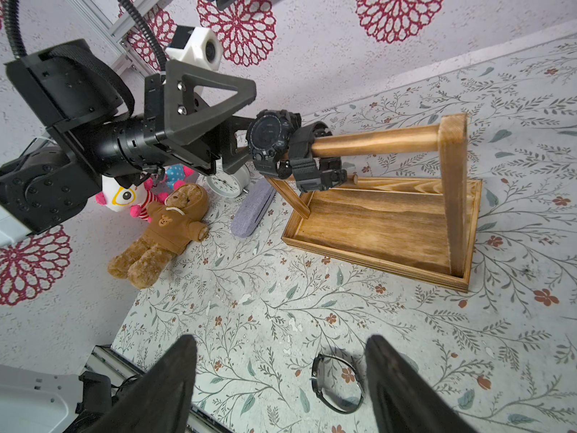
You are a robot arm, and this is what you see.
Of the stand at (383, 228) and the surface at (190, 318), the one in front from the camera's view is the stand at (383, 228).
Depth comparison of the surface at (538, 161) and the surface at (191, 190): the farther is the surface at (191, 190).
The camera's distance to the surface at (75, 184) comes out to 23.4 cm.
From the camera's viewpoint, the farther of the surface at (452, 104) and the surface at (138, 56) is the surface at (138, 56).
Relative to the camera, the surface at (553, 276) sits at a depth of 28.9 cm.
